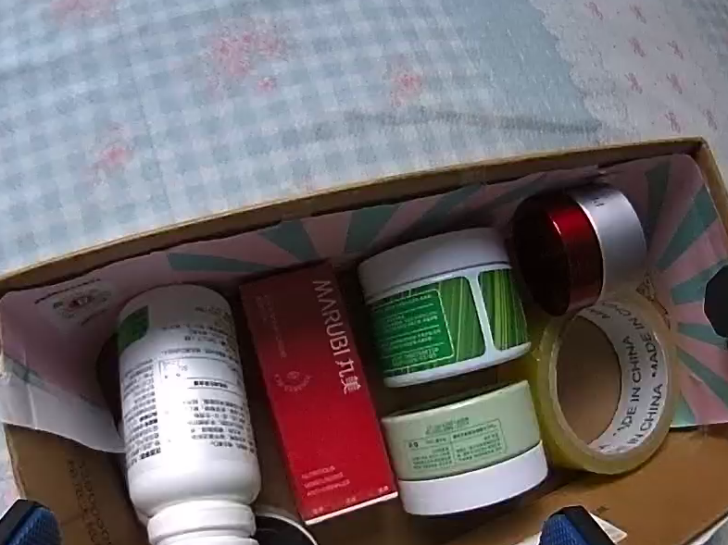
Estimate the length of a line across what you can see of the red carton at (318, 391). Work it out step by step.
Real span ≈ 4.2 cm
Opposite edges: (268, 405), (367, 379)
Span in the image = sqrt((367 - 268)^2 + (405 - 379)^2) = 102 px
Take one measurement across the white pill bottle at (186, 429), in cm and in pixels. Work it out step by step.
Real span ≈ 4.7 cm
Opposite edges: (124, 439), (251, 419)
Span in the image = sqrt((251 - 124)^2 + (439 - 419)^2) = 129 px
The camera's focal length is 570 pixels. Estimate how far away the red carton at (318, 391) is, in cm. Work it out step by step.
Depth = focal length * real span / span in the image = 570 * 4.2 / 102 = 23.5 cm
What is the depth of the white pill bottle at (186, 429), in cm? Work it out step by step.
Depth = focal length * real span / span in the image = 570 * 4.7 / 129 = 20.8 cm
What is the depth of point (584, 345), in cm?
28.8
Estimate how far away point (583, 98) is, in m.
0.306
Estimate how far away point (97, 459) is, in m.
0.223
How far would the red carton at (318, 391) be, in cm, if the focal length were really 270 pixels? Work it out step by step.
Depth = focal length * real span / span in the image = 270 * 4.2 / 102 = 11.1 cm
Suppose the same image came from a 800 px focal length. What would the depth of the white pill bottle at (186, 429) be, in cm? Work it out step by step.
Depth = focal length * real span / span in the image = 800 * 4.7 / 129 = 29.1 cm
